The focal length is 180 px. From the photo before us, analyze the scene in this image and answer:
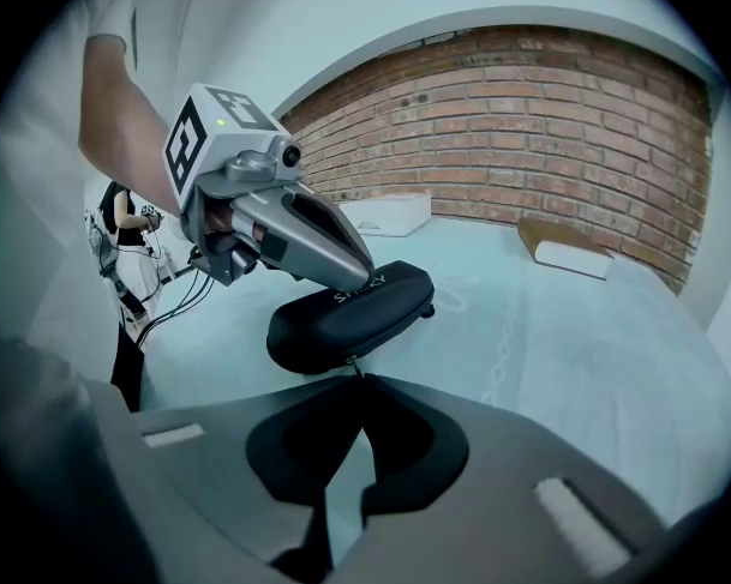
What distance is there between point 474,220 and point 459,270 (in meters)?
0.447

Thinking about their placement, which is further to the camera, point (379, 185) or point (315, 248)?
point (379, 185)

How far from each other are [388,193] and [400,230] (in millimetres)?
418

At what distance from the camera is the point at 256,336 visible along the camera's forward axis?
0.191m

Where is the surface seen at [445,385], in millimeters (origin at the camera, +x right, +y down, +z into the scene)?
(60, 71, 122)

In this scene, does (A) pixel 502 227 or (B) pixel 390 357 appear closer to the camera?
(B) pixel 390 357

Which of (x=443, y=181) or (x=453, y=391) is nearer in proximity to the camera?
(x=453, y=391)

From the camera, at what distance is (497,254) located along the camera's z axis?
0.981 feet

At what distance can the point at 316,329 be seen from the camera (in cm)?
12.2

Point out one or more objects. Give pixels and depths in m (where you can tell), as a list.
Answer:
- case (342, 318): 0.129 m
- brick wall (521, 107)
- book (563, 247)

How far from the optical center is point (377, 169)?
704mm

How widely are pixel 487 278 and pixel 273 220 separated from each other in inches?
10.80

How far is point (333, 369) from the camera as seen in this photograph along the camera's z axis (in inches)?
5.67

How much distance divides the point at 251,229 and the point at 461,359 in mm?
189

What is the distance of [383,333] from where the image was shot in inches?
5.51

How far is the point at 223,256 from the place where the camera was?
0.424 ft

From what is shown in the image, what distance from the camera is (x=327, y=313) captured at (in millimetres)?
128

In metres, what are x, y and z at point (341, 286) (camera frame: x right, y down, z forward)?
(-0.017, -0.004, 0.130)
